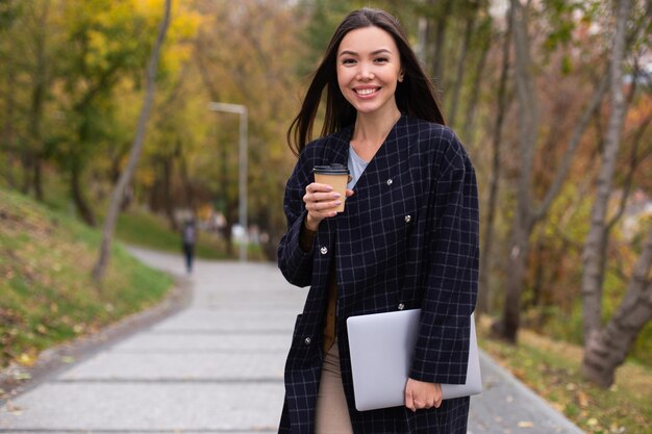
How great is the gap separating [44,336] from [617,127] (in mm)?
6492

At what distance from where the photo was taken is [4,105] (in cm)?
2008

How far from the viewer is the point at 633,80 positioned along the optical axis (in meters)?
10.6

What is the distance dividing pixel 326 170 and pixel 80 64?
61.9 ft

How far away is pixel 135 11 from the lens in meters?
18.4

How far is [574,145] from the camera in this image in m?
9.88

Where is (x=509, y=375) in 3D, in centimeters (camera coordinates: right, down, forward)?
(168, 145, 710)

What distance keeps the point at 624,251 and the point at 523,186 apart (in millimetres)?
9527

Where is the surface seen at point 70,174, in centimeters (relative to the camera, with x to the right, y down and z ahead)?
(-753, -126, 2284)

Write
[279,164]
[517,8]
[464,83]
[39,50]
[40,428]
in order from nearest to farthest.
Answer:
[40,428], [517,8], [464,83], [39,50], [279,164]

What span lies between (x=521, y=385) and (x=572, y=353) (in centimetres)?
789

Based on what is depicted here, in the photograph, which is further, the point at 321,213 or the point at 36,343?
the point at 36,343

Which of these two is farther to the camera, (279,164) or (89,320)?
(279,164)

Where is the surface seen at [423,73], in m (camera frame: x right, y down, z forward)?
(0.32, -0.48, 2.57)

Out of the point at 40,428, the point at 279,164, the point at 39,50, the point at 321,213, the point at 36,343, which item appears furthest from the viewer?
the point at 279,164

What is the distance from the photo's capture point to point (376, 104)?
2.48 meters

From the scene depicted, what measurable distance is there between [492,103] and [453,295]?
1758 cm

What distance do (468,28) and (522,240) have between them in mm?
4059

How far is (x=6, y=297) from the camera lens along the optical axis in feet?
28.0

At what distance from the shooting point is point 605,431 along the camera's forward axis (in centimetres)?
511

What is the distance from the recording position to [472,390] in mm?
2400

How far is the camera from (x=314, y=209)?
7.55 feet

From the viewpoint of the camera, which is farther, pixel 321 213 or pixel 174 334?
pixel 174 334
